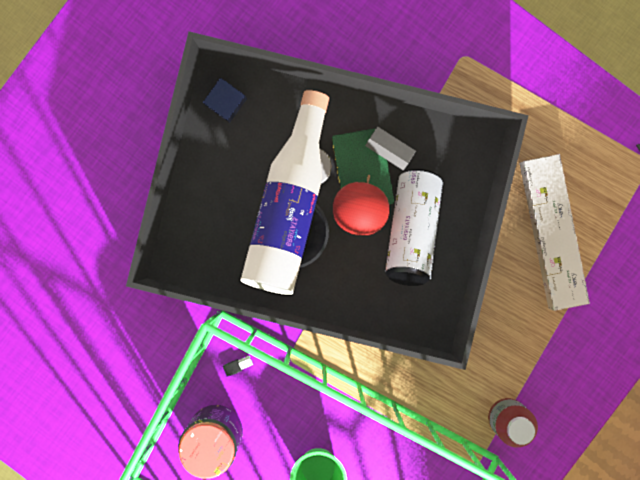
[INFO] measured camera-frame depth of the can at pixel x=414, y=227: 1.41 metres
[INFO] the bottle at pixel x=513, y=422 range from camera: 1.39 metres
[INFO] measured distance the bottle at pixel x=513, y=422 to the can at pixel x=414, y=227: 0.25 metres
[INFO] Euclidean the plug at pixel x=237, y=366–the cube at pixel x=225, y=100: 0.33 metres
